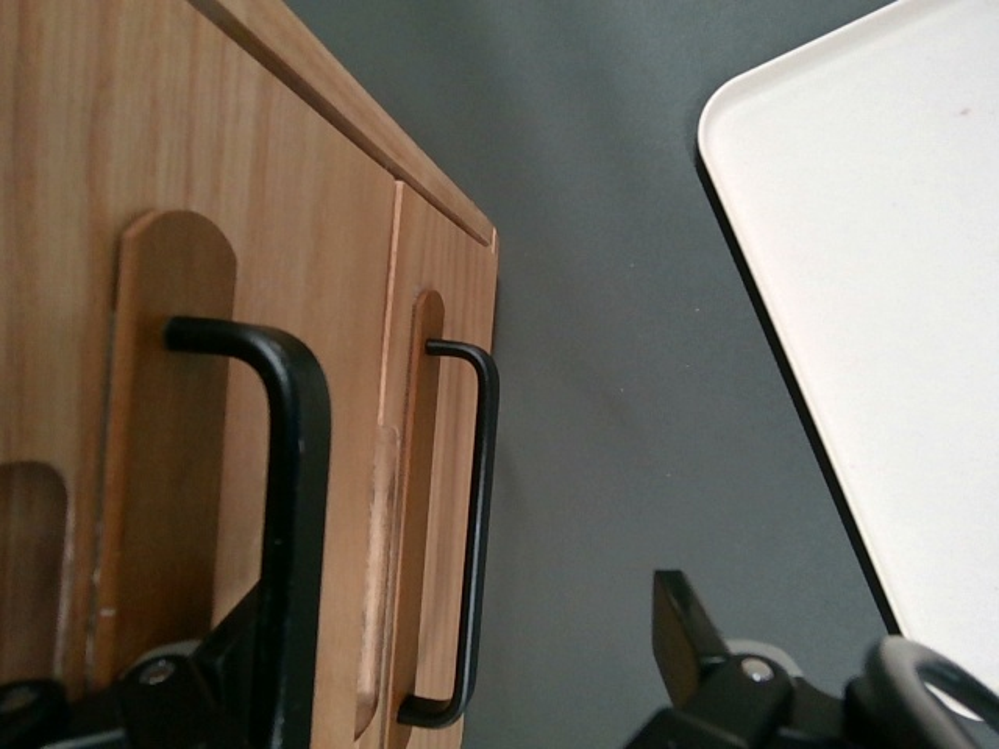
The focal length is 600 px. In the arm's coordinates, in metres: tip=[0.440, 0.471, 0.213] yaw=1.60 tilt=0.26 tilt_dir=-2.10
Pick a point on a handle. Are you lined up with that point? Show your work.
Handle: at (417, 710)
Going straight down, the gripper lands at: (573, 460)
Offset right in the image: about -0.056 m
Offset up in the image: about -0.093 m
Image right, in the arm's axes = (cos(yaw), sin(yaw)) = (cos(1.60), sin(1.60)) = (-0.029, 1.000)
Image up, in the arm's axes = (-sin(yaw), cos(yaw)) = (-1.000, -0.029)
Move = offset right * image right + offset up * image up = -0.056 * (-0.029, 1.000) + (-0.093) * (-1.000, -0.029) = (0.095, -0.053) m
New position = tip + move = (0.440, 0.471) + (0.095, -0.053) = (0.535, 0.418) m
Distance to move = sqrt(0.095^2 + (-0.053)^2) = 0.109 m
Lined up (within 0.02 m)? 0.109 >= 0.02, so no
